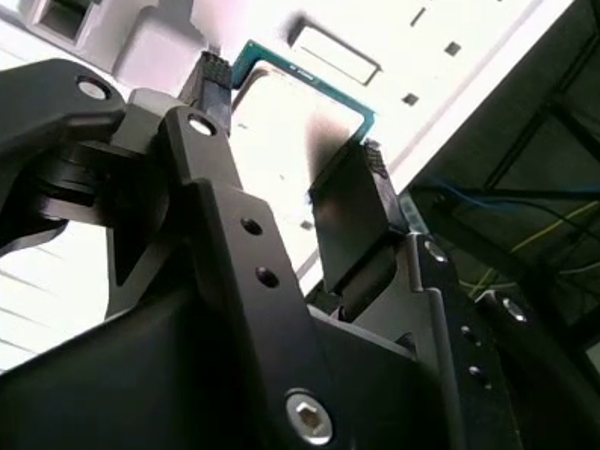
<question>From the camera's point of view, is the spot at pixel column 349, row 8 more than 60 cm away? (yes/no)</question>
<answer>no</answer>
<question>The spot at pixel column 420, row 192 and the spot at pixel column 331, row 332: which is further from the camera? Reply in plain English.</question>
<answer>It's the spot at pixel column 420, row 192.</answer>
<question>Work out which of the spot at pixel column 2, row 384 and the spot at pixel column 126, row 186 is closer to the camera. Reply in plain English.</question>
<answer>the spot at pixel column 2, row 384</answer>
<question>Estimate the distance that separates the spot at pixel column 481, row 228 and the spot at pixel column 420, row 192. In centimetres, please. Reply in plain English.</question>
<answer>Approximately 20.1 cm.</answer>
